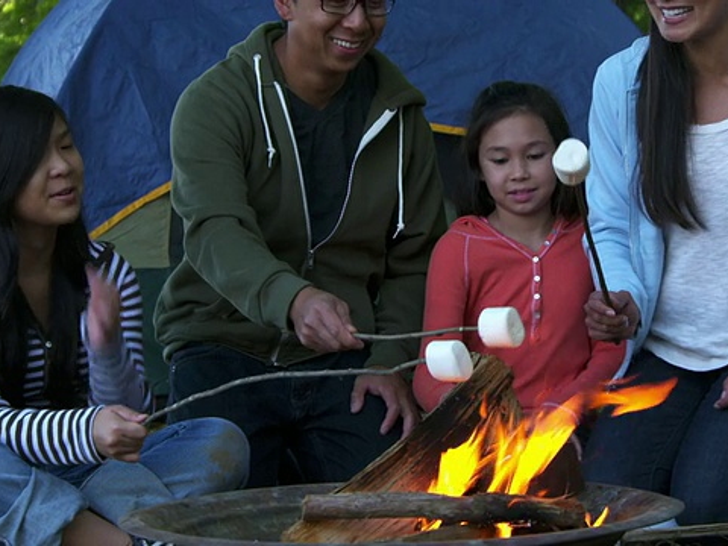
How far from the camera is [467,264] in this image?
3893mm

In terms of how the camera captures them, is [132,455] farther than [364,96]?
No

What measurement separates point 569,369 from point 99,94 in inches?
99.9

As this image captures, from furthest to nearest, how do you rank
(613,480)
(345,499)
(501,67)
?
1. (501,67)
2. (613,480)
3. (345,499)

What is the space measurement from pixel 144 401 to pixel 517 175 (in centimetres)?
115

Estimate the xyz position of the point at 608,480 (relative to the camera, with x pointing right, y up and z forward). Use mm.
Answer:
(614, -519, 3636)

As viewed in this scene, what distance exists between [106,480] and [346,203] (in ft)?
3.52

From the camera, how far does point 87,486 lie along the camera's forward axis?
3307 millimetres

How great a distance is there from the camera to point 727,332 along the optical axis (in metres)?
3.63

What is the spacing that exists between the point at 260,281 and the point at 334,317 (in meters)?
0.37

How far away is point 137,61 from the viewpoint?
5608 millimetres

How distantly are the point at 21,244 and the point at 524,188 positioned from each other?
51.9 inches

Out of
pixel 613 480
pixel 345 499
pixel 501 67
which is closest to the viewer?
pixel 345 499

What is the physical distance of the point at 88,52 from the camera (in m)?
5.57

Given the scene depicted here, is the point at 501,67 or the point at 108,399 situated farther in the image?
the point at 501,67

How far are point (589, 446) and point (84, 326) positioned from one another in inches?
52.1

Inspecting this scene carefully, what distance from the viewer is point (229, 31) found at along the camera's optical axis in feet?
18.8

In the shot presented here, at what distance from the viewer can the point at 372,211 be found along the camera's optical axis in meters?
3.98

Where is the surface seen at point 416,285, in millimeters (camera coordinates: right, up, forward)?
(147, -36, 4081)

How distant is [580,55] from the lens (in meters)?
5.81

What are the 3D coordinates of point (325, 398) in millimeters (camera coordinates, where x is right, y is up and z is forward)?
(-102, -329, 3817)

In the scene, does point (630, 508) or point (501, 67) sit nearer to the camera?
point (630, 508)

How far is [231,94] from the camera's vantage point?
12.7 feet
